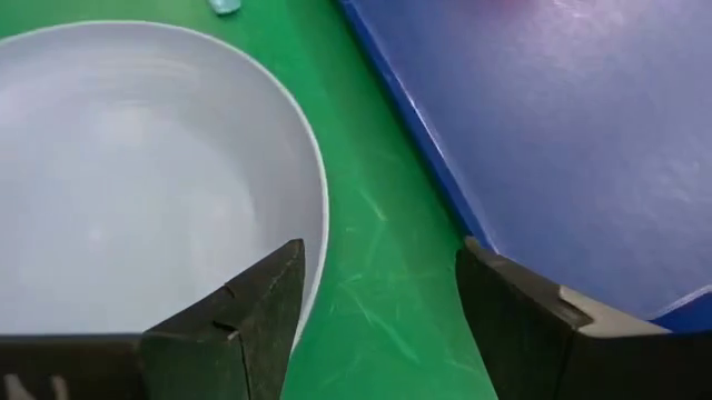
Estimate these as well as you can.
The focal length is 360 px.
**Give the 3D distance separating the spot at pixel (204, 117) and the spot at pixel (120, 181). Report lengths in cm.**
Best guess: 6.0 centimeters.

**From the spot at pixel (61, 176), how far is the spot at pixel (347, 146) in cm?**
Around 16.6 centimeters.

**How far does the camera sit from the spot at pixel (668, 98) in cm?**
Approximately 23.1 centimeters.

